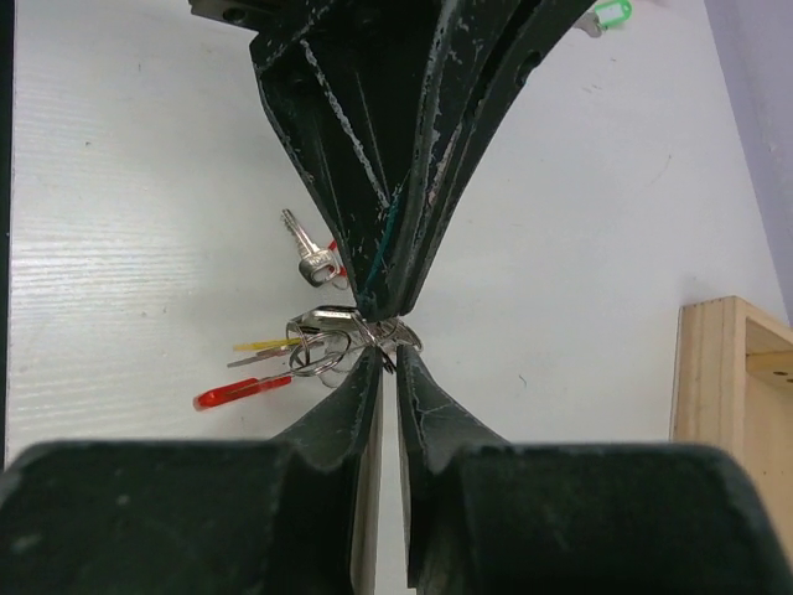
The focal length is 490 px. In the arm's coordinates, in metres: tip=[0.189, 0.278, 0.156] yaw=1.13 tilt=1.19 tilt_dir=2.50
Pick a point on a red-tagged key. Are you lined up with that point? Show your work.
Red-tagged key: at (221, 396)
Spot straight below the gripper: (278, 387)
Gap right in the picture ~ -0.033 m
Gap up in the picture ~ -0.006 m
Picture right, in the arm's axes = (cos(yaw), sin(yaw)) = (cos(1.13), sin(1.13)) = (0.427, 0.904)
Picture up, in the arm's axes = (-sin(yaw), cos(yaw)) = (-0.904, 0.427)
Move = gap right * picture right + gap up * picture up = -0.033 * (0.427, 0.904) + (-0.006) * (-0.904, 0.427) = (-0.009, -0.032) m
Target = tip + move = (0.189, 0.278) + (-0.009, -0.032) = (0.180, 0.246) m
Length of the move = sqrt((-0.009)**2 + (-0.032)**2) = 0.033 m
Lined up (within 0.02 m)? 0.033 >= 0.02, so no
